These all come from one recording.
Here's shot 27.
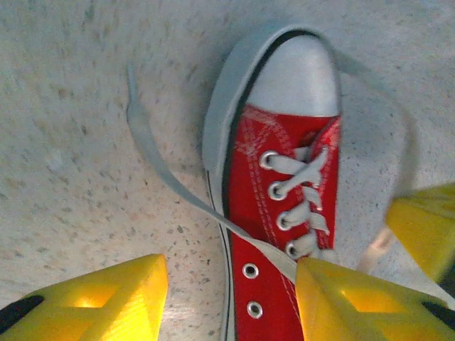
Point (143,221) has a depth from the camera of 150 mm.
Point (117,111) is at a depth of 139 mm.
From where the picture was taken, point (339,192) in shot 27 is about 227 mm away.
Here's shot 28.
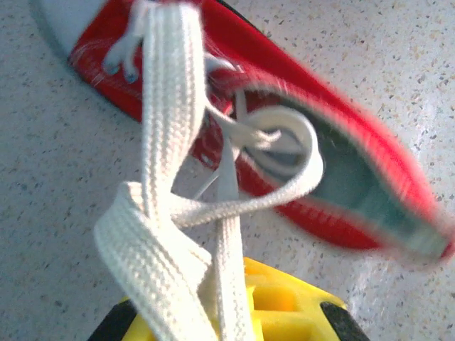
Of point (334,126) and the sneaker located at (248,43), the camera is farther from the sneaker located at (248,43).
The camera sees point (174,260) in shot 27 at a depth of 161 mm.
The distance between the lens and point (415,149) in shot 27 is 279 mm.
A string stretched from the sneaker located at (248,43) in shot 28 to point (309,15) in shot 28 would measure 81 mm.
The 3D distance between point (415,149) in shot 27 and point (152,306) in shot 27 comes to 298 mm.
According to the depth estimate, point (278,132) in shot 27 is 136 mm from the camera.
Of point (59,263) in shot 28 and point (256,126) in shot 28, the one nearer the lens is point (256,126) in shot 28.
